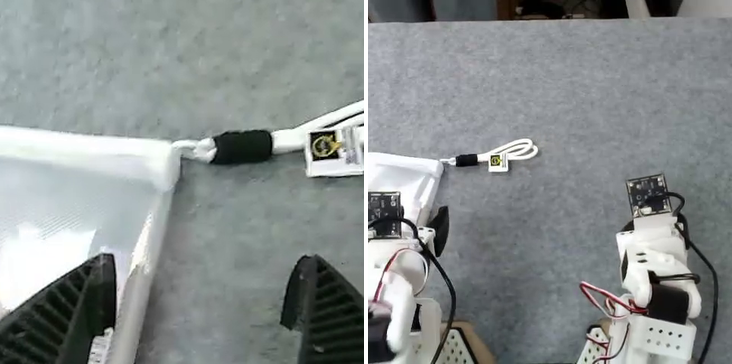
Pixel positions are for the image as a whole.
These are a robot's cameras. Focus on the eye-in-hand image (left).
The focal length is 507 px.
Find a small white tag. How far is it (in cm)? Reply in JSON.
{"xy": [335, 152], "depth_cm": 26.0}
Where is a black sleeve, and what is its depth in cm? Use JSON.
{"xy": [244, 146], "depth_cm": 25.9}
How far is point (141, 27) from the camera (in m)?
0.316
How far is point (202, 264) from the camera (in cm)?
23.8
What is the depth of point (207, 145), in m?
0.265
